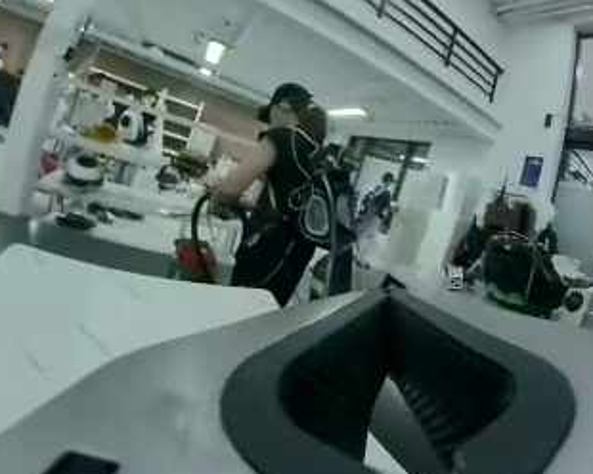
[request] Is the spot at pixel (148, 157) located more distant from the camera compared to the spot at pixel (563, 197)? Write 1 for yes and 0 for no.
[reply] 0
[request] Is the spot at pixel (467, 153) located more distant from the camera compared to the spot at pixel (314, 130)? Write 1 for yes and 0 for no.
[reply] 1
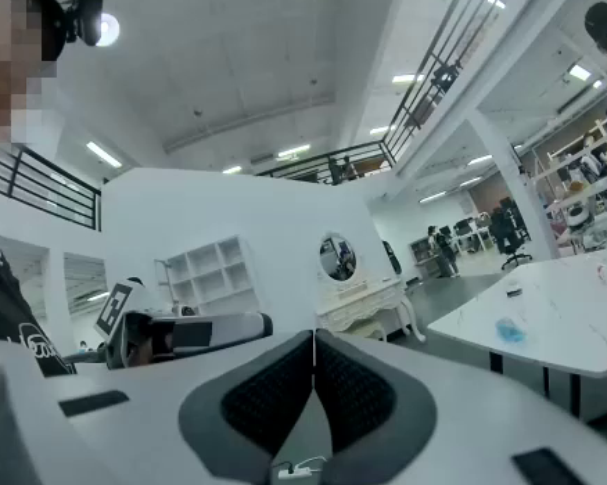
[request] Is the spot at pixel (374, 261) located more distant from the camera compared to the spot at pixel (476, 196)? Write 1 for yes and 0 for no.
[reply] 0
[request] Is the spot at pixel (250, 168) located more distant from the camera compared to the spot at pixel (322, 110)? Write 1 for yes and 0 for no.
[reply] 1
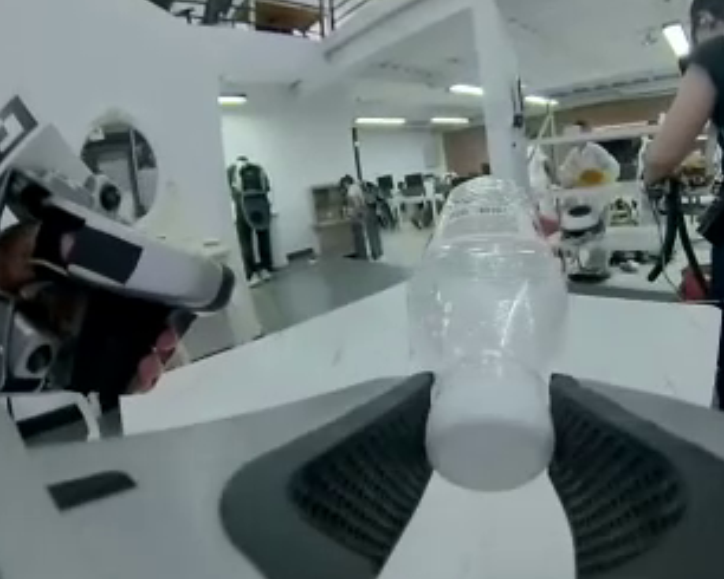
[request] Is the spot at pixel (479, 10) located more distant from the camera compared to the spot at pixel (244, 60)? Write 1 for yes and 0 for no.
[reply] 0
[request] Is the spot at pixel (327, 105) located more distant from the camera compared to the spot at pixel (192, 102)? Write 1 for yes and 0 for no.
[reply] 1
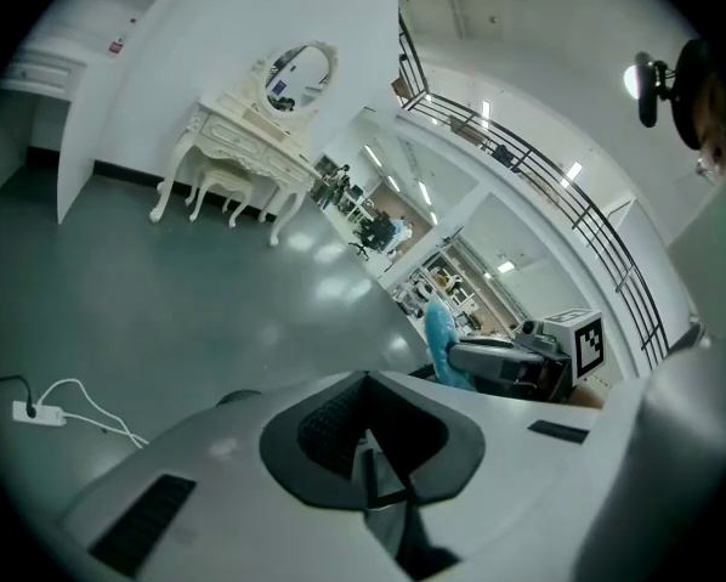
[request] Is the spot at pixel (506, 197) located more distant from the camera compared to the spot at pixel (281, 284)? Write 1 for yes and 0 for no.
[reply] 1
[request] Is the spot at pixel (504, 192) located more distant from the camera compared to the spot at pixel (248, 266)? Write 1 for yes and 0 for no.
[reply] 1
